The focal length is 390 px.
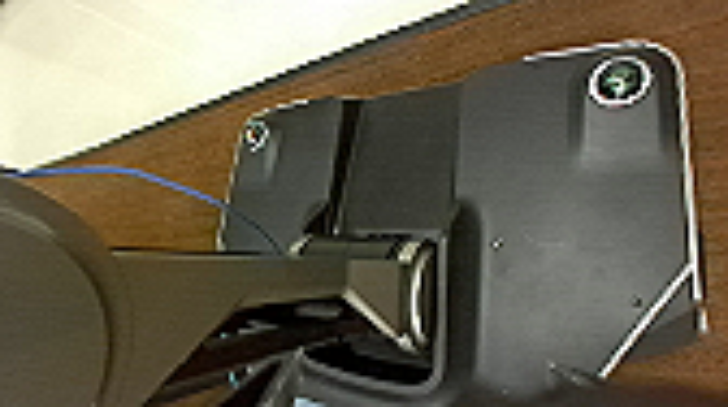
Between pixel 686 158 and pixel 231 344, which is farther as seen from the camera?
pixel 686 158

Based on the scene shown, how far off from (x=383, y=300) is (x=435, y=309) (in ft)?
0.264

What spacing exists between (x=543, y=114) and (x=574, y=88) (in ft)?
0.135

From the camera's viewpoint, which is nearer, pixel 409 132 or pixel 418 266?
pixel 418 266

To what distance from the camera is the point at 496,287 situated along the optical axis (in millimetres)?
427

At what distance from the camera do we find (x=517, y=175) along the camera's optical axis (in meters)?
0.450

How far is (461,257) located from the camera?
444mm

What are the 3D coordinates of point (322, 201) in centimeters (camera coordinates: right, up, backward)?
(-6.0, 0.3, -58.6)

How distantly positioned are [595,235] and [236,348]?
0.358m

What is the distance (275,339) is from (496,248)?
0.867 feet

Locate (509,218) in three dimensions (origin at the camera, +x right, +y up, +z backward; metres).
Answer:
(0.164, -0.018, -0.441)

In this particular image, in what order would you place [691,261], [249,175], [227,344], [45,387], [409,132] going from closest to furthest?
[45,387] < [227,344] < [691,261] < [409,132] < [249,175]

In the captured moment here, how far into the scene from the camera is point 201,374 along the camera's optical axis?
0.717 ft

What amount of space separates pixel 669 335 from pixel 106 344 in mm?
466

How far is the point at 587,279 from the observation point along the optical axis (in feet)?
1.290

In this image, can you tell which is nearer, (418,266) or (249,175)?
(418,266)

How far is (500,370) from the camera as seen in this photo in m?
0.403

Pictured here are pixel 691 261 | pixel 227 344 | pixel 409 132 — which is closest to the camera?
pixel 227 344

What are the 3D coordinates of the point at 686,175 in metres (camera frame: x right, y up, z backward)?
(0.307, 0.026, -0.372)

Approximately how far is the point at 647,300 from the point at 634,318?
0.79 inches

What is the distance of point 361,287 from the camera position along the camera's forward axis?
1.147ft

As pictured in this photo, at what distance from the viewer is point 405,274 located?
0.399 m

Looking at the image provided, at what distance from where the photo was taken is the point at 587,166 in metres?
0.420
